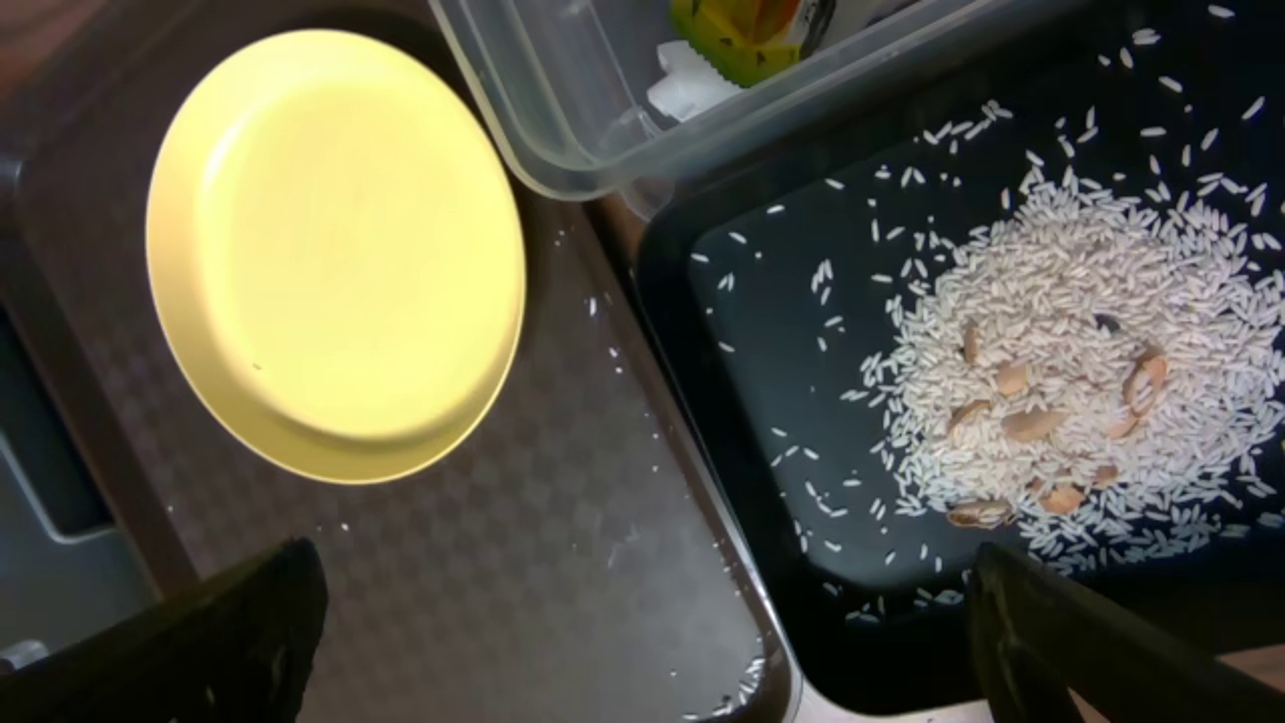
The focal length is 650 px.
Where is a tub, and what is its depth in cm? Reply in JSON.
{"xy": [502, 101], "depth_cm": 15.5}
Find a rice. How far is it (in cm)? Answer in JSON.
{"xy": [1045, 382], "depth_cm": 22.0}
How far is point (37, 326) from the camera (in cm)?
33.7
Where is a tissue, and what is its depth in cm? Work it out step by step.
Location: (691, 81)
Endpoints: (663, 112), (707, 60)
Size in pixels = √((707 - 663)² + (112 - 60)²) = 68 px
Actual size ≈ 2.0 cm
Distance from the camera = focal length × actual size / size in pixels = 650 × 2.0 / 68 = 19.1 cm
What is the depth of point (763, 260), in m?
0.24
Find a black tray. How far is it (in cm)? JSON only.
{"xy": [725, 344], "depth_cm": 24.8}
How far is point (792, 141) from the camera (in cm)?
22.8
